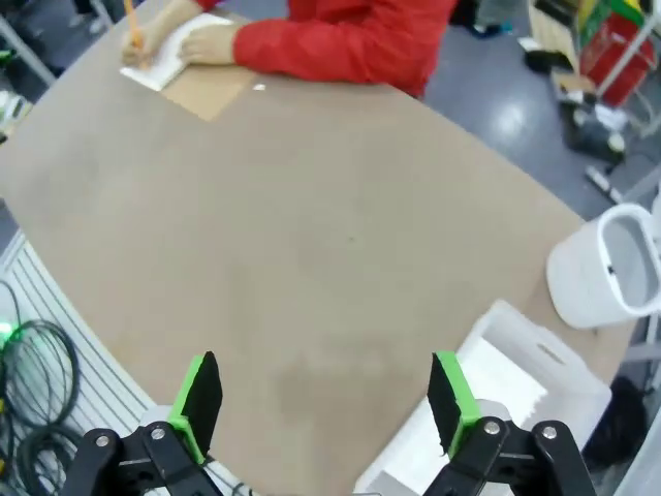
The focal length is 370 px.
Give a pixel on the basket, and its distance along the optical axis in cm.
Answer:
(537,357), 41.6 cm

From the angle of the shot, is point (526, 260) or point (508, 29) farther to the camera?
point (508, 29)

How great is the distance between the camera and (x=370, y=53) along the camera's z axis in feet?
1.681

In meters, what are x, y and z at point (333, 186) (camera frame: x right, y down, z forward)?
(0.002, -0.099, 0.519)

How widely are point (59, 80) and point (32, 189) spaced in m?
0.286

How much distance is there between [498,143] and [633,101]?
1.245m

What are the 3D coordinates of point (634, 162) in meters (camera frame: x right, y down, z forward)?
(1.662, -0.518, 1.522)

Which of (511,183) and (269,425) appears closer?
(269,425)

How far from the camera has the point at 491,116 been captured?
1.583 m

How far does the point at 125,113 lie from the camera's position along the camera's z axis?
1.881 feet

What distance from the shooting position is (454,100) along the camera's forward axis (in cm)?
160.4

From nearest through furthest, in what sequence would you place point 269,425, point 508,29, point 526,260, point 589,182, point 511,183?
point 269,425 → point 526,260 → point 511,183 → point 589,182 → point 508,29

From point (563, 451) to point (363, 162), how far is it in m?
0.491

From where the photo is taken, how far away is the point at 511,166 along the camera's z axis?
52.4cm

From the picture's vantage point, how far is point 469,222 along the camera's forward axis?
501mm

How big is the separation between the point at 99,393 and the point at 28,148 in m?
0.518

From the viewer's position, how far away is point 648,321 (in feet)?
4.345

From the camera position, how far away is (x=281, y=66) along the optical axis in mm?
543
